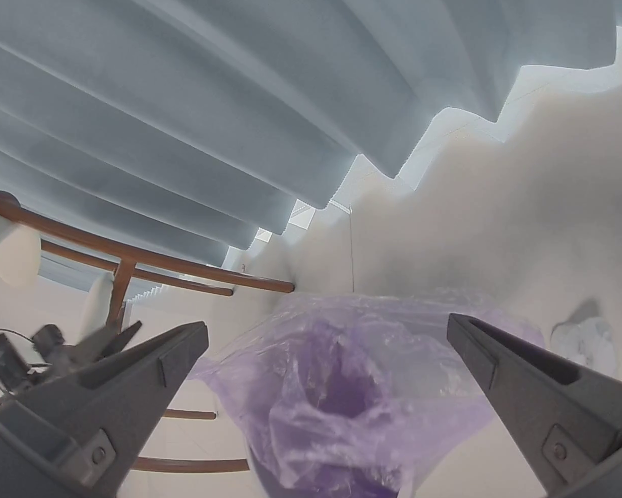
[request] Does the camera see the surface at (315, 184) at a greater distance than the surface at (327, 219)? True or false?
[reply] False.
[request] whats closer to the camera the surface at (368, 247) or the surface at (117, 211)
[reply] The surface at (368, 247).
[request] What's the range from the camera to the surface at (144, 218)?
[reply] About 74.0 cm.
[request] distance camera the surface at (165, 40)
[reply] About 29.1 cm.
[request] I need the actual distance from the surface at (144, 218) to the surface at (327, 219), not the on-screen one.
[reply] About 56.6 cm.
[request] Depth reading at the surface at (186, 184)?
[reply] About 54.5 cm.
